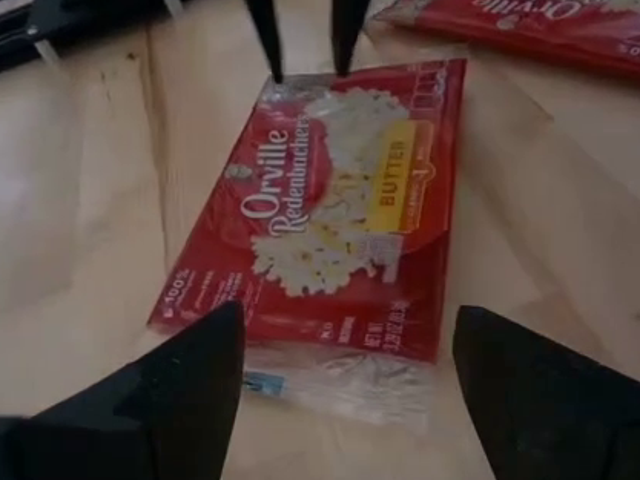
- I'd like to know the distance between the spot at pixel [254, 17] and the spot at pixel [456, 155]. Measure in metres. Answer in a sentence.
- Measured point to point, the spot at pixel [254, 17] and the spot at pixel [456, 155] are 0.103 m apart.
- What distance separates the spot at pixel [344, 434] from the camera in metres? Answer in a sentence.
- From the viewpoint of this photo, the spot at pixel [344, 434] is 0.153 m away.
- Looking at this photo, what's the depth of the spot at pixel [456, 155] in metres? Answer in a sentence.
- As far as I can tell, the spot at pixel [456, 155] is 0.221 m from the camera.
